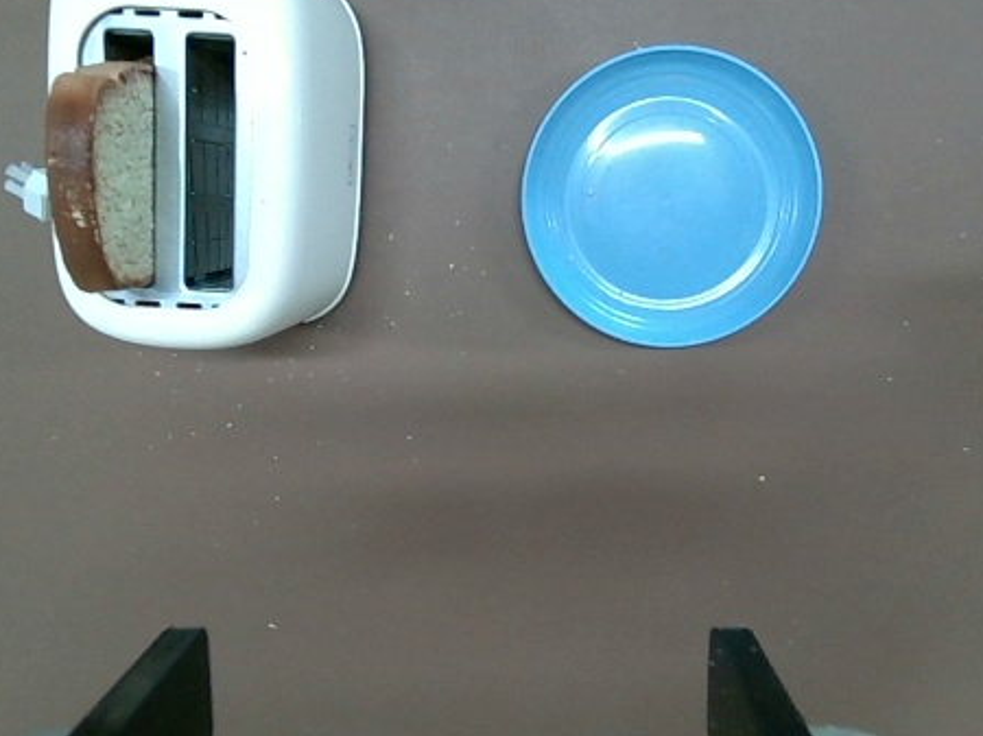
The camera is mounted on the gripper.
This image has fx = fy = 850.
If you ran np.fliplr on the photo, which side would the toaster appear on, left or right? right
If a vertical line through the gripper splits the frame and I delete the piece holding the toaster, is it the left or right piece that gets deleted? left
